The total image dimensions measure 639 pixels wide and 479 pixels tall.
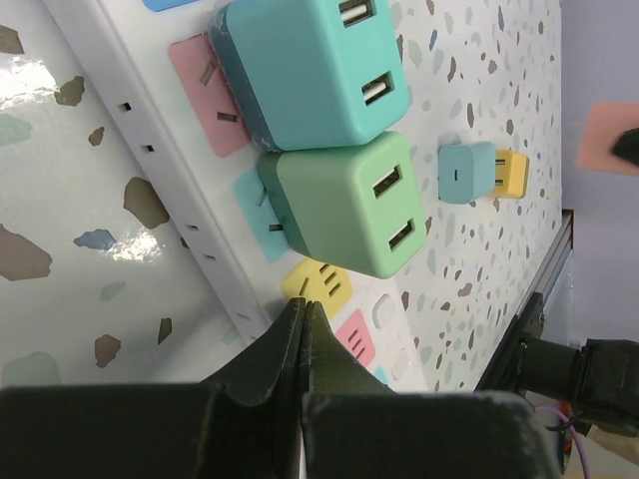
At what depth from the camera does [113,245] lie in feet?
0.423

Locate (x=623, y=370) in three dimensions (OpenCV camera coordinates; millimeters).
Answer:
(294, 127, 380)

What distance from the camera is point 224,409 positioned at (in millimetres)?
39

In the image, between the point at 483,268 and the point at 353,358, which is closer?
the point at 353,358

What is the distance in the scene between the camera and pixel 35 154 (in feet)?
0.362

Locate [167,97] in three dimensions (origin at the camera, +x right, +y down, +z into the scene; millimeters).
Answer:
(-43, -39, 104)

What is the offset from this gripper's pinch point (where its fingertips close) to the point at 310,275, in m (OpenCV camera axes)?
(0.002, -0.011, 0.006)

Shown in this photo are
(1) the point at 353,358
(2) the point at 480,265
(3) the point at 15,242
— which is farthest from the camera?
(2) the point at 480,265

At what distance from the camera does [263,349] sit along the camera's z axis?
0.094 m

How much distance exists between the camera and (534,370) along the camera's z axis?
1.441ft

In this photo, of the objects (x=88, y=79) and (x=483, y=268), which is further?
(x=483, y=268)

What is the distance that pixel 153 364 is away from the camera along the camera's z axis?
0.144 metres

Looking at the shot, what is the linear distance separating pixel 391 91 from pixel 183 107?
57 millimetres

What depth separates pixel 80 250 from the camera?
0.122 meters

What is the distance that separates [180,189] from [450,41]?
249 millimetres

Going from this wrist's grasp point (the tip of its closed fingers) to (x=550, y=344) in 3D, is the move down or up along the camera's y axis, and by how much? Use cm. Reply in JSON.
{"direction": "down", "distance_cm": 9.5}

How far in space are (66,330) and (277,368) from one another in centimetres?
8.2

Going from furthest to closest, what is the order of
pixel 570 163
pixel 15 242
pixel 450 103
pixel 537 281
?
1. pixel 570 163
2. pixel 537 281
3. pixel 450 103
4. pixel 15 242

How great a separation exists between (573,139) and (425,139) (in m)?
0.424

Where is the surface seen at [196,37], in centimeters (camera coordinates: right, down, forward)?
(-3.6, -5.7, 10.7)

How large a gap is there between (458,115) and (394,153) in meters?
0.227

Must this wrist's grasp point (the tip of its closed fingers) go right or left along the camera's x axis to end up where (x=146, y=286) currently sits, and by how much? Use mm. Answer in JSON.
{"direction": "left", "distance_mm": 56}

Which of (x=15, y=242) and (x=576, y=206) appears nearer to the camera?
(x=15, y=242)

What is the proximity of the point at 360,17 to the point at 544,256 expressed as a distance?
56.9 centimetres

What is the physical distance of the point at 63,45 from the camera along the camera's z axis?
112 millimetres

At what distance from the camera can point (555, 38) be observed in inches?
18.62

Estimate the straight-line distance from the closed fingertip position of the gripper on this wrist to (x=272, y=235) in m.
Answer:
0.031
